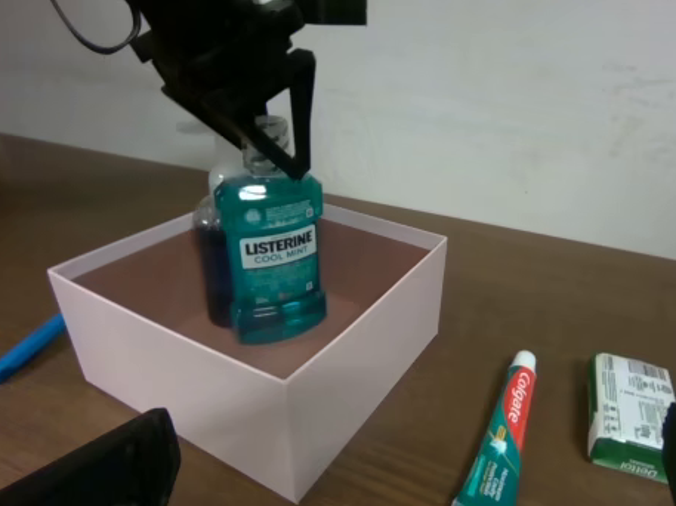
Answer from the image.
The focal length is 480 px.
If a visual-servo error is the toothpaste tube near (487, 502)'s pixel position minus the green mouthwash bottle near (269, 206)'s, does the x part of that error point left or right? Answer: Right
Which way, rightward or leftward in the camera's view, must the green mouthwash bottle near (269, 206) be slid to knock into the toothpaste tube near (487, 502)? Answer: Rightward
